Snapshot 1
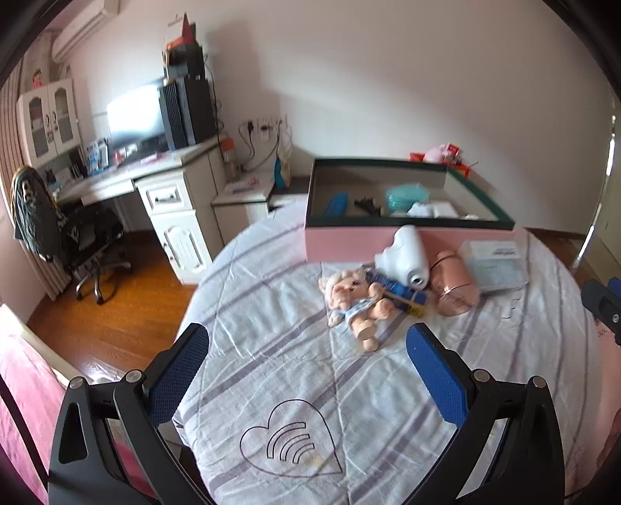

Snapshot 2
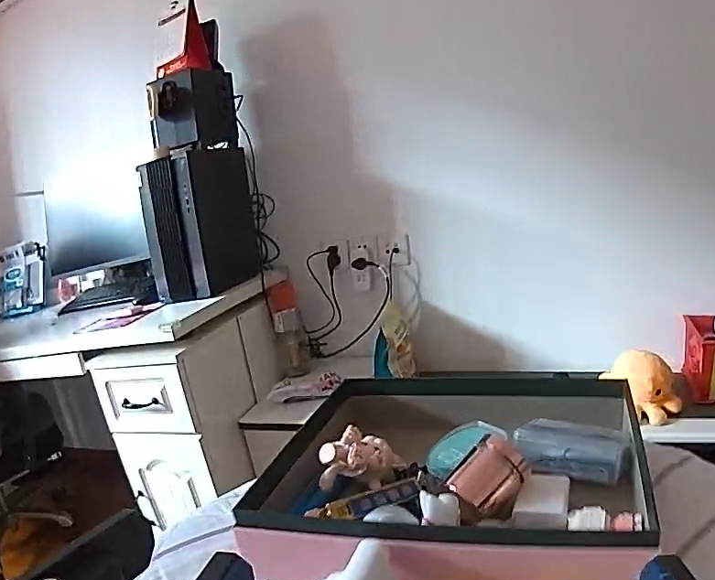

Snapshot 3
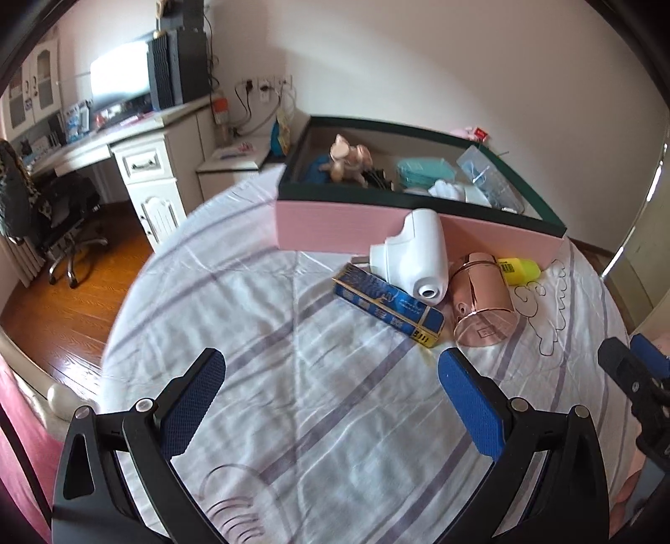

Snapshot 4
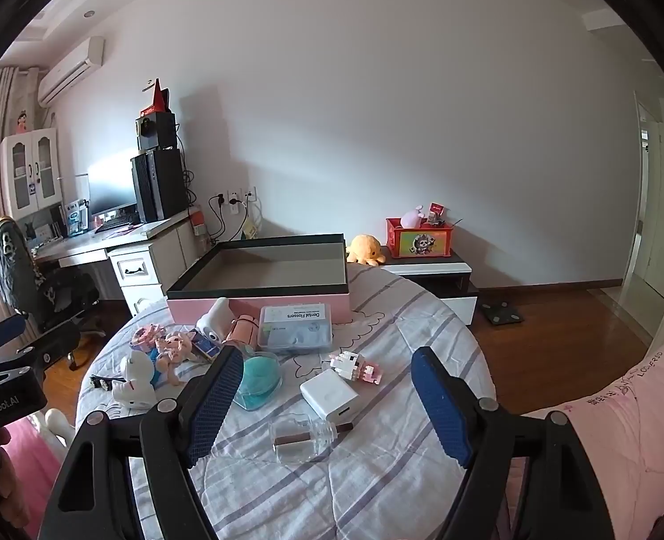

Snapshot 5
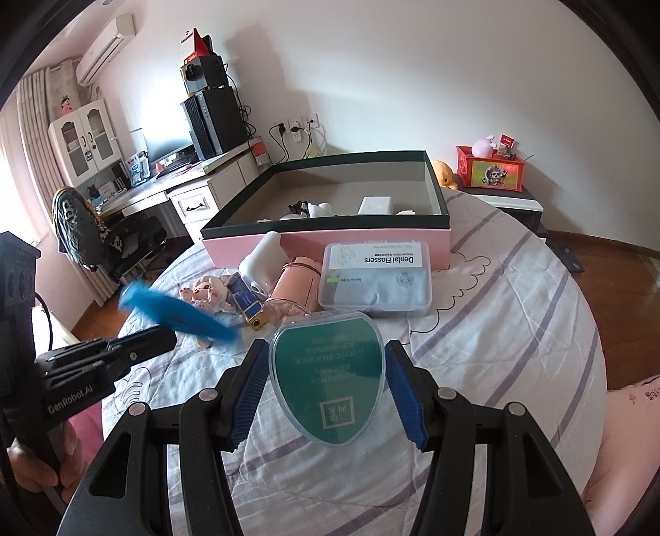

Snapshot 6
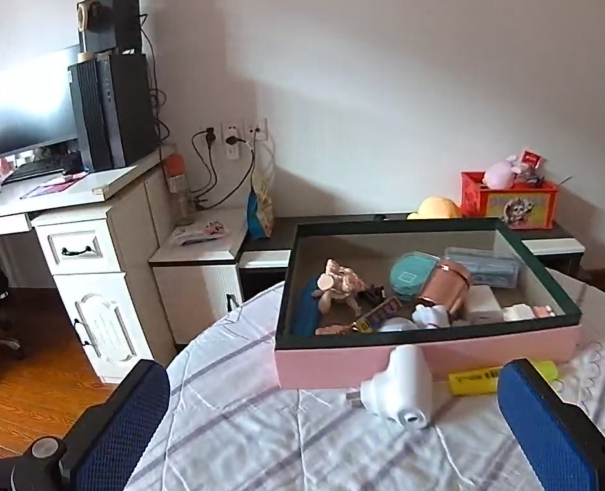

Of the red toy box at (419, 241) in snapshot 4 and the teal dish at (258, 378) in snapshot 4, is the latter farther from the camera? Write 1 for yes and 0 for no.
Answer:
0
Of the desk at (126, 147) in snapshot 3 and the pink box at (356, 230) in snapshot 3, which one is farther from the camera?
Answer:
Comparing how far the pink box at (356, 230) in snapshot 3 and the desk at (126, 147) in snapshot 3 are from the camera, the farther is the desk.
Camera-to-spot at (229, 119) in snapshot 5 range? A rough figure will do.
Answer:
The spot at (229, 119) in snapshot 5 lies at roughly 1.07 metres from the camera.
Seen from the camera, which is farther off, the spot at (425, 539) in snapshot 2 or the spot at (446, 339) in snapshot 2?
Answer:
Looking at the spot at (425, 539) in snapshot 2 and the spot at (446, 339) in snapshot 2, the one further back is the spot at (446, 339) in snapshot 2.
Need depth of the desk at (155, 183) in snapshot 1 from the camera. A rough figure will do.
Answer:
The depth of the desk at (155, 183) in snapshot 1 is 0.89 metres.
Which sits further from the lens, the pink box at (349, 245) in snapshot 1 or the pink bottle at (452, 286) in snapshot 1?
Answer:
Measured from the camera, the farther of the pink bottle at (452, 286) in snapshot 1 and the pink box at (349, 245) in snapshot 1 is the pink box.
